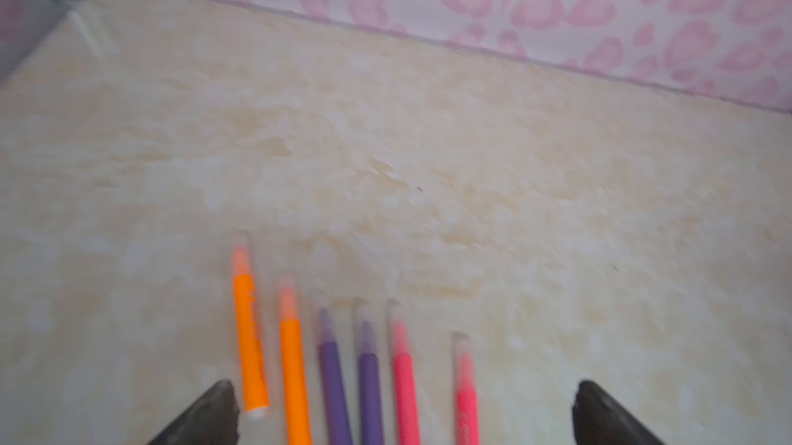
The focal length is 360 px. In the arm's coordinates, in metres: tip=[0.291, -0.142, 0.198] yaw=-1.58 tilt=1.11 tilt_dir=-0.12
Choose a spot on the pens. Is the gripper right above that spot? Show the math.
Pens: pixel (337, 409)
Spot straight below the gripper: (348, 443)
Offset right in the picture ≈ -0.009 m
Offset up in the picture ≈ 0.018 m
Picture right, in the arm's axes = (cos(yaw), sin(yaw)) = (cos(-1.58), sin(-1.58)) = (-0.009, -1.000)
Picture up, in the arm's axes = (-sin(yaw), cos(yaw)) = (1.000, -0.009)
Move = offset right × picture right + offset up × picture up = -0.009 × (-0.009, -1.000) + 0.018 × (1.000, -0.009) = (0.018, 0.009) m
Goal = tip + move = (0.291, -0.142) + (0.018, 0.009) = (0.309, -0.133) m
Distance to move = √(0.018² + 0.009²) = 0.02012 m
Lined up (within 0.02 m)? 0.02012 ≥ 0.02, so no
